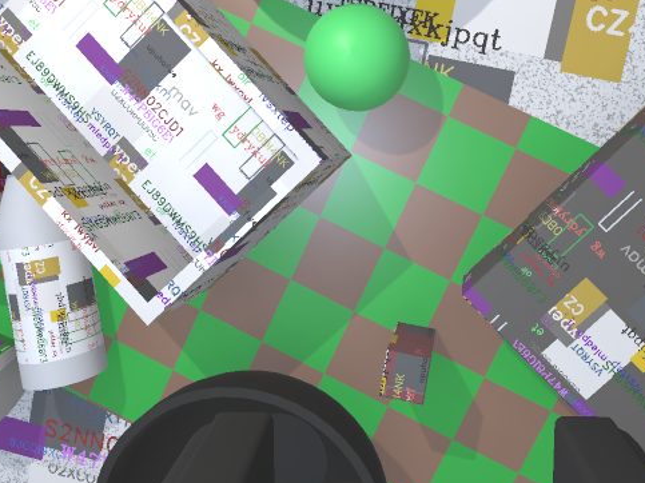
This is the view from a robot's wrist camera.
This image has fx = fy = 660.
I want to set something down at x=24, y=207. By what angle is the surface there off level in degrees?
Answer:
About 26°
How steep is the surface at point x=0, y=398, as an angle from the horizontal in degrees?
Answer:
About 90°
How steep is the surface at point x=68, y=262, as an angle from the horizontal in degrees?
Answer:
About 64°
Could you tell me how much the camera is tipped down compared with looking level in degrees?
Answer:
About 75°
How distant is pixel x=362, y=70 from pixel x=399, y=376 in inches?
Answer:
About 6.1in
